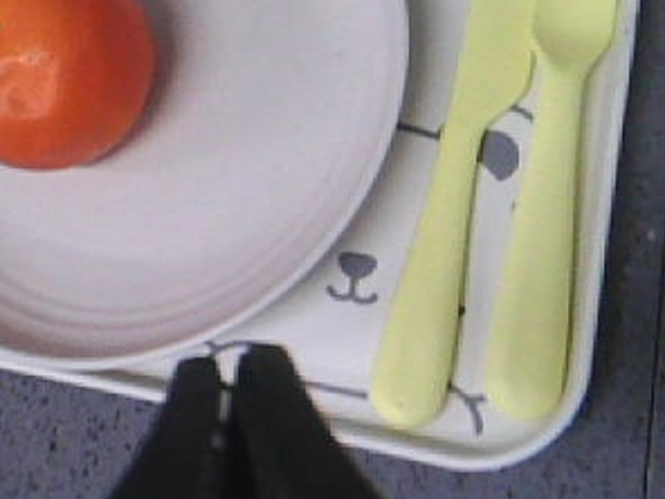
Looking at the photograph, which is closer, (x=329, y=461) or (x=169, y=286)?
(x=329, y=461)

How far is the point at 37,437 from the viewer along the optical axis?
14.20 inches

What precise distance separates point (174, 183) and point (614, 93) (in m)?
0.142

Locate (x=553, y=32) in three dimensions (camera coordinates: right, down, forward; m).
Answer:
(0.068, -0.067, 0.344)

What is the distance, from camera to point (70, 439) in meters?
0.359

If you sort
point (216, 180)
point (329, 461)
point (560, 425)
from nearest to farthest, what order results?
point (329, 461), point (560, 425), point (216, 180)

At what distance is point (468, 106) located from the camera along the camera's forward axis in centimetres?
34.7

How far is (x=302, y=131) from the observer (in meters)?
0.361

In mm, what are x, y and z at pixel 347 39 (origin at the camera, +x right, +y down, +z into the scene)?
(5, -70, 364)

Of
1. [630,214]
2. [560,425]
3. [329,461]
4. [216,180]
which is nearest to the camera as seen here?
[329,461]

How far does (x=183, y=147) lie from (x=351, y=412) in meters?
0.104

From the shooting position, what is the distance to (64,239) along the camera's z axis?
0.370m

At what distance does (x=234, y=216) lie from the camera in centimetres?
36.0

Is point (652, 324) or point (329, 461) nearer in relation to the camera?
point (329, 461)

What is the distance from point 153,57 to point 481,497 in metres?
0.166

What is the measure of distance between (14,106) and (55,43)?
0.89 inches

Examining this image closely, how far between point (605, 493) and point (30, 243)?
0.196 meters

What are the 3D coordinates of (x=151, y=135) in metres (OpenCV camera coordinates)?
(-0.062, -0.038, 0.372)

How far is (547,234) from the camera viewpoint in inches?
13.00

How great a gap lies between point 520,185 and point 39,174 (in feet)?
0.535

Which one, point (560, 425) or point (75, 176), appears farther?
point (75, 176)

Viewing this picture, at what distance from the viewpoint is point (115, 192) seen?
371 mm

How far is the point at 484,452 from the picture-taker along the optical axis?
0.324m
